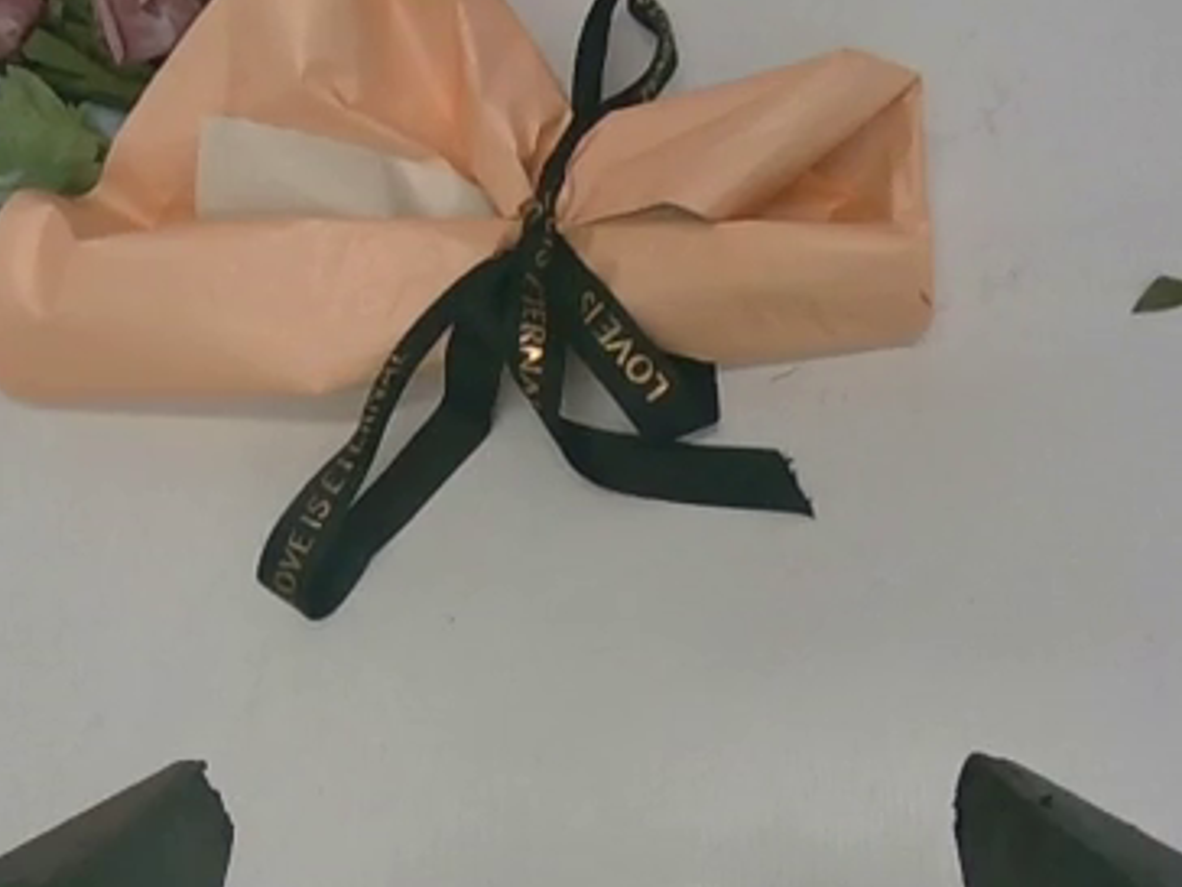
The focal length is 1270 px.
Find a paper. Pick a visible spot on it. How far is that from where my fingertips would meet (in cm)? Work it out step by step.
Where the fingertips would meet: pixel (589, 784), depth ≈ 14.9 cm
Paper: pixel (371, 196), depth ≈ 48.3 cm
Forward = object depth − fingertip depth = 48.3 − 14.9 = 33.4 cm
Right of the fingertips ≈ -8.6 cm
Down from the fingertips ≈ -18.5 cm
Straight-line distance = √(forward² + right² + down²) = √(33.4² + (-8.6)² + (-18.5)²) = 39.1 cm
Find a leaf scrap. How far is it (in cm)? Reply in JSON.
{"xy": [1173, 294], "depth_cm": 46.0}
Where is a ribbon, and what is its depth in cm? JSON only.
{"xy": [534, 359], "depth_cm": 47.0}
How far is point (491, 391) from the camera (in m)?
0.501
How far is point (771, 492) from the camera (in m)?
0.478
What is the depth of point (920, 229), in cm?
44.1
